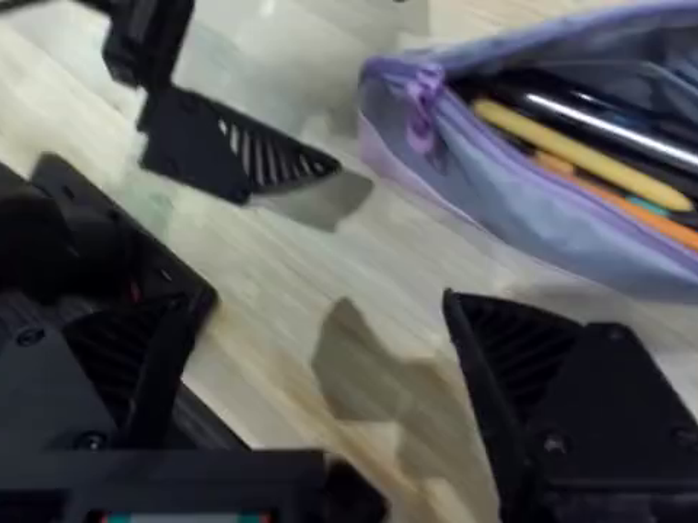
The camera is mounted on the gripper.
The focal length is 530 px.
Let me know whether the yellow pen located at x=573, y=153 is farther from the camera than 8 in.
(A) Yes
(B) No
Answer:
(A) Yes
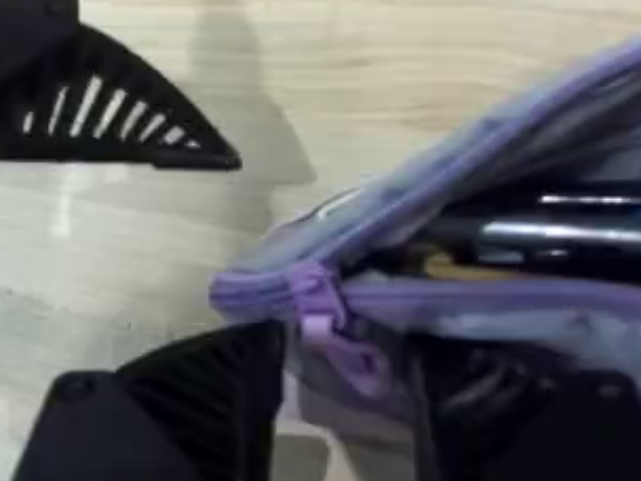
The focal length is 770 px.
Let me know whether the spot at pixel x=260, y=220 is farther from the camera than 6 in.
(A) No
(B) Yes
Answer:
(B) Yes
